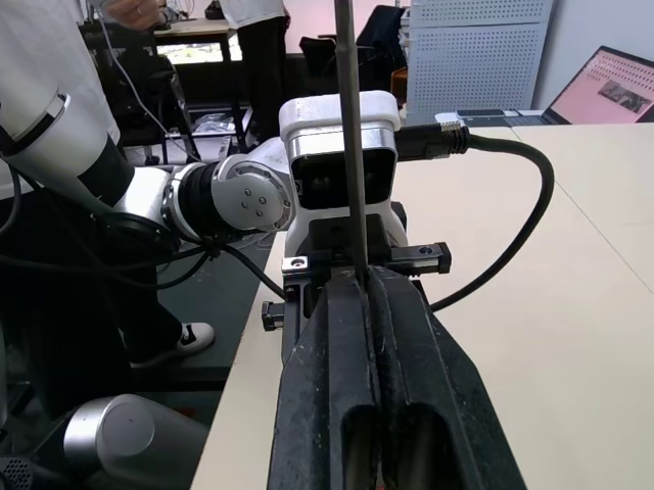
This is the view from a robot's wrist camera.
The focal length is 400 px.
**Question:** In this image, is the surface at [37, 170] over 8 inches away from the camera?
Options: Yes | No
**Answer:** Yes

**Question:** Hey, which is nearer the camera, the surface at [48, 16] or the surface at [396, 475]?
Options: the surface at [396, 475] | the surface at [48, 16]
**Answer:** the surface at [396, 475]

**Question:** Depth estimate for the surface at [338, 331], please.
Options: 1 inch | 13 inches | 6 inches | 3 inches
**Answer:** 3 inches

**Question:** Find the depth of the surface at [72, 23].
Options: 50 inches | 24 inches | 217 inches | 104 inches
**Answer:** 24 inches

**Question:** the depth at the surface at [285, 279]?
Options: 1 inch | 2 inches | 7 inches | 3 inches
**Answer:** 7 inches

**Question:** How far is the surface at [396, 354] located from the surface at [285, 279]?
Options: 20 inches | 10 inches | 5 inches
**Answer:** 5 inches

